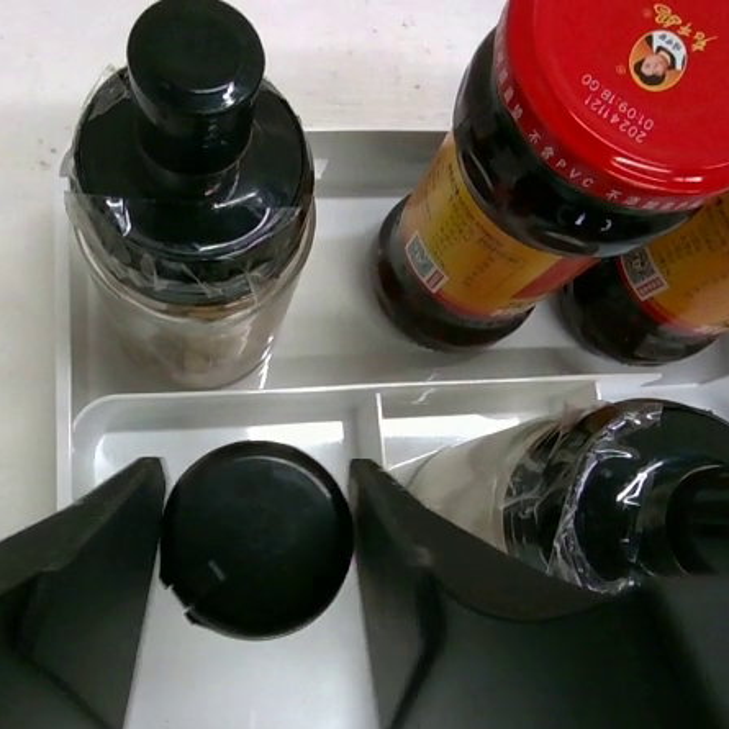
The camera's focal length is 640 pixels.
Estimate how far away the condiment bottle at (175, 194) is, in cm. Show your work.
Physical size: about 5.6 cm
Endpoints: (69, 194), (312, 194)
Apparent size = 312 - 69 = 243 px
Depth = focal length * physical size / apparent size = 640 * 5.6 / 243 = 14.7 cm
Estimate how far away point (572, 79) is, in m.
0.128
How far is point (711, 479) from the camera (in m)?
0.118
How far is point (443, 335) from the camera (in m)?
0.236
